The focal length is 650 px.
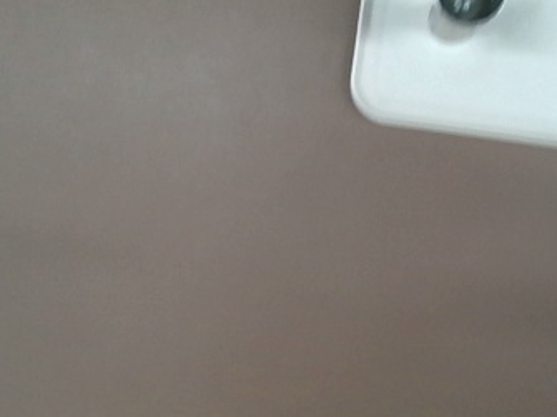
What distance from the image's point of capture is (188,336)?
610mm

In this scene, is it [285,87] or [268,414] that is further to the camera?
[268,414]

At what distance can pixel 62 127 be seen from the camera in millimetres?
604

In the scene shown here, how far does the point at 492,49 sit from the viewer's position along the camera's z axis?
533 millimetres

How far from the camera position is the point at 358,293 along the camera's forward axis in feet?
1.896

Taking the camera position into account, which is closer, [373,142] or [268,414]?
[373,142]

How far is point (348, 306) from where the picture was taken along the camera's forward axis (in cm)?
58.1

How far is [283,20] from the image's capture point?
1.838ft

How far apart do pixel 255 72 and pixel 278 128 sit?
0.172 ft

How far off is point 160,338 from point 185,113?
8.31 inches

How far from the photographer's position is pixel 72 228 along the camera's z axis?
615 mm

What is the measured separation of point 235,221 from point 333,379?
0.172 meters

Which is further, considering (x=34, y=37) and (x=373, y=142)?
(x=34, y=37)

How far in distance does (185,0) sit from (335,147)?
0.180 m

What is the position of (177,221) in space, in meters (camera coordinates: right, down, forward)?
(-0.092, 0.013, 0.598)

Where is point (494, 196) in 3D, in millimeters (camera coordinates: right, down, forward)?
(187, -10, 548)

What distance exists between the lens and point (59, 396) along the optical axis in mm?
639

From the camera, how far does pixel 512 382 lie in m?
0.564

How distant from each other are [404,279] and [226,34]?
10.47 inches

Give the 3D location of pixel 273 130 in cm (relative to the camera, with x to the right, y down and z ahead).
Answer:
(-0.4, -6.8, 57.3)

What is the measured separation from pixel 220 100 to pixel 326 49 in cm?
10.3
